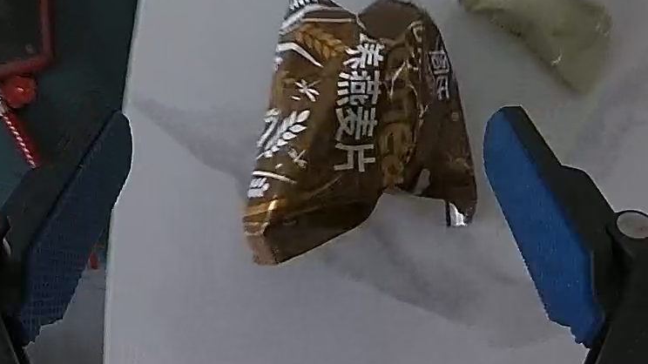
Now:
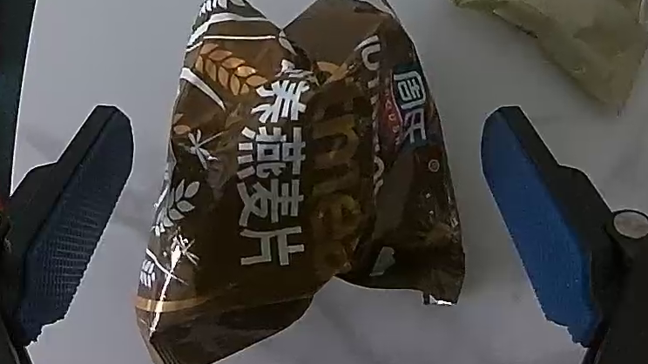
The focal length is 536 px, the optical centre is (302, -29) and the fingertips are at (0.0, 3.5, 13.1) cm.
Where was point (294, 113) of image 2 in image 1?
[375, 62]
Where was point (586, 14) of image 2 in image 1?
[560, 21]
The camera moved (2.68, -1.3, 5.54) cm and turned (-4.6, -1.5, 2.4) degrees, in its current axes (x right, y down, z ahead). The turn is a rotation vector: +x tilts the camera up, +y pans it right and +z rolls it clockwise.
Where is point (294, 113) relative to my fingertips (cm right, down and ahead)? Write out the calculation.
In image 1: (375, 62)
Lens distortion: small
Without the rotation = (375, 62) rotated by (4.6, 1.5, -2.4) degrees = (391, 15)
Shift in y = 15 − 113 = -98 px
Pixels from centre = 15 − (-29) = 44 px
Depth = (focal length × move down − pixels from centre × move ahead) ÷ shift = (536 × (-1.3) − 44 × 5.54) ÷ (-98) = (-696.8 − 243.76) ÷ (-98) = -940.56 ÷ (-98) = 9.6 cm
Right of the camera = (x − centre x) × depth ÷ focal length = (294 − 302) × 9.6 ÷ 536 = -0.1 cm
Down from the camera = (y − centre y) × depth ÷ focal length = (113 − (-29)) × 9.6 ÷ 536 = 2.5 cm
Offset = (right, down, depth) − fingertips = (-0.1, 2.5, 9.6) − (0.0, 3.5, 13.1) = (-0.1, -1.0, -3.5) cm
If I closed now, would that point be between the fingertips? maybe
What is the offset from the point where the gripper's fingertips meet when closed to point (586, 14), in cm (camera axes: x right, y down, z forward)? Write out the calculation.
In image 1: (560, 21)
Lens distortion: large, but it has little effect on this depth
Without the rotation = (560, 21) rotated by (4.6, 1.5, -2.4) degrees = (578, -33)
Shift in y = -33 − 14 = -47 px
Pixels from centre = -33 − (-29) = -4 px
Depth = (focal length × move down − pixels from centre × move ahead) ÷ shift = (536 × (-1.3) − (-4) × 5.54) ÷ (-47) = (-696.8 − (-22.16)) ÷ (-47) = -674.64 ÷ (-47) = 14.4 cm
Right of the camera ≈ 8.5 cm
Down from the camera ≈ 1.3 cm
Offset = (right, down, depth) − fingertips = (8.5, 1.3, 14.4) − (0.0, 3.5, 13.1) = (8.5, -2.2, 1.3) cm
If I closed now, would that point be between the fingertips? no
